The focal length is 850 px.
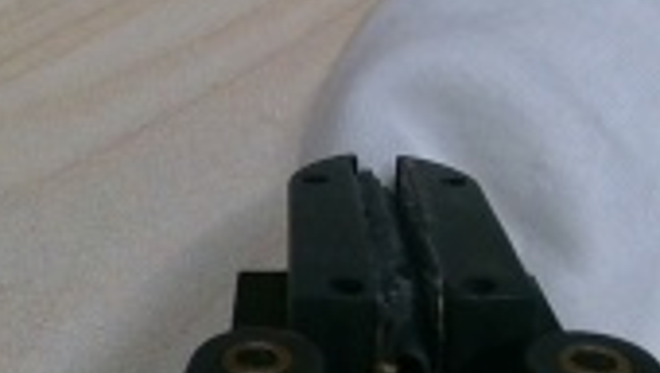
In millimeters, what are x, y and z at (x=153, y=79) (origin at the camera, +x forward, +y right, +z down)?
(126, -27, -16)

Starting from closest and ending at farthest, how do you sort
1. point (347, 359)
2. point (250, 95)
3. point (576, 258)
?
point (347, 359) < point (576, 258) < point (250, 95)

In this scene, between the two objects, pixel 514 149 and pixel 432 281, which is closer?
pixel 432 281

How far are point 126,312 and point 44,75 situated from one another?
0.129ft

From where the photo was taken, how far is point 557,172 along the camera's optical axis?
0.348ft

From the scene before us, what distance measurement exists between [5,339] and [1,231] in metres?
0.015

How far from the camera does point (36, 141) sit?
4.66 inches

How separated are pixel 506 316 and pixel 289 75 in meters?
0.065

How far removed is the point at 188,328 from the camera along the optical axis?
0.109 metres

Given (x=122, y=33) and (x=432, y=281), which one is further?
(x=122, y=33)

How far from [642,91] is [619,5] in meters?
0.018

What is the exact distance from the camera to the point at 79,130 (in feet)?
0.395

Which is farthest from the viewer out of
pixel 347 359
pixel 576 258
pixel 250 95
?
pixel 250 95

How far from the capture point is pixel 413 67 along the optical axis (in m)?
0.113

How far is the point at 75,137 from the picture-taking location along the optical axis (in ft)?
0.393

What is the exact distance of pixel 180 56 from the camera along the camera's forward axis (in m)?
0.129

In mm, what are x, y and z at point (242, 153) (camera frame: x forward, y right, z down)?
(122, -13, -5)

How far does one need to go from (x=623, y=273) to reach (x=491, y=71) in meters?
0.031

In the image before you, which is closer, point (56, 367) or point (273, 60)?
point (56, 367)

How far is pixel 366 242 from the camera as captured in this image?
0.086 meters

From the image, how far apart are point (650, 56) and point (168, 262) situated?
0.077 meters

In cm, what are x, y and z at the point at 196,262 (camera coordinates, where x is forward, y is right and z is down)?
(11.4, -1.8, 1.0)

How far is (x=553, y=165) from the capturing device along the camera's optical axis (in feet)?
0.349
